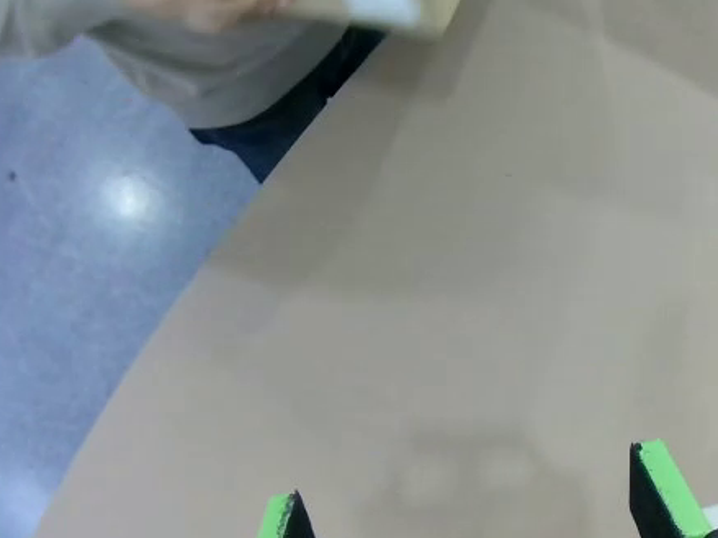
Between the surface at (x=422, y=89) and the surface at (x=535, y=461), the one lying at greater depth is the surface at (x=422, y=89).
Seen from the camera, the surface at (x=625, y=365) lies at a depth of 416 mm.
The surface at (x=553, y=339) sits 435 mm from the camera.
Measured from the camera, the closer of the surface at (x=532, y=412) and the surface at (x=167, y=102) is the surface at (x=532, y=412).
The real-world distance between the surface at (x=535, y=461) and the surface at (x=417, y=336) is approximately 133 mm.
The surface at (x=417, y=336) appears at a camera distance of 461 mm.
